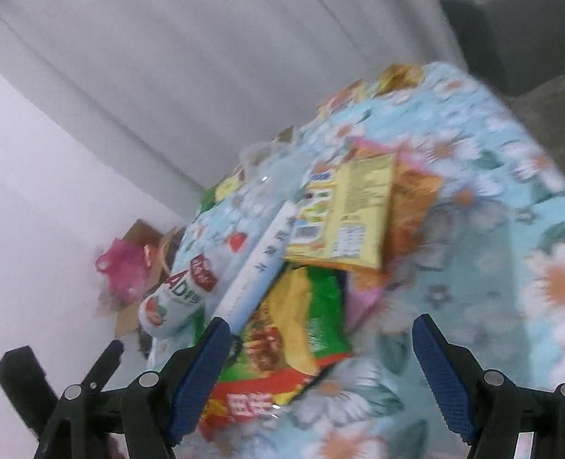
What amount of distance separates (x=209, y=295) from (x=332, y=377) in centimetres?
19.3

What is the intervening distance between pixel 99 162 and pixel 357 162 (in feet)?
3.680

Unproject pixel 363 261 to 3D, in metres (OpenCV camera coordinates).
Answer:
(0.059, 0.023, 0.203)

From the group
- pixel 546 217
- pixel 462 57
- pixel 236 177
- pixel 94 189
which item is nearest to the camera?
pixel 546 217

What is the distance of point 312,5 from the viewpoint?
763 mm

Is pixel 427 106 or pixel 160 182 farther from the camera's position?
pixel 160 182

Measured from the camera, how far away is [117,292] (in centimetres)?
110.4

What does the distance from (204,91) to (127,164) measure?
1.461 ft

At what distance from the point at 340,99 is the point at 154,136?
3.259ft

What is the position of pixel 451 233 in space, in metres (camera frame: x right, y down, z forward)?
(0.131, 0.002, 0.197)

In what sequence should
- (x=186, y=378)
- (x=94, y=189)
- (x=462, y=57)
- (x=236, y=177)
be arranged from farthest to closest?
(x=94, y=189) > (x=462, y=57) > (x=236, y=177) > (x=186, y=378)

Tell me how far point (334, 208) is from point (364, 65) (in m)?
0.932

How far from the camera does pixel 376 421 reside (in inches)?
6.23

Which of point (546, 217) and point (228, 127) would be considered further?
point (228, 127)

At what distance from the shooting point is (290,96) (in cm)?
102.2

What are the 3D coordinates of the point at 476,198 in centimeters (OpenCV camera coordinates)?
(15.6, -2.8, 19.5)

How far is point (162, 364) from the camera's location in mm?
385

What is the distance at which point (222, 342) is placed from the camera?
4.19 inches

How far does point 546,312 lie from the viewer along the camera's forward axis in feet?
0.387

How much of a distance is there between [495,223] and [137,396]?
0.776 ft

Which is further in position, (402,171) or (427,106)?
(427,106)

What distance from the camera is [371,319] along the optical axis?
205 millimetres

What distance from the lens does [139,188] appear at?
110.1 cm
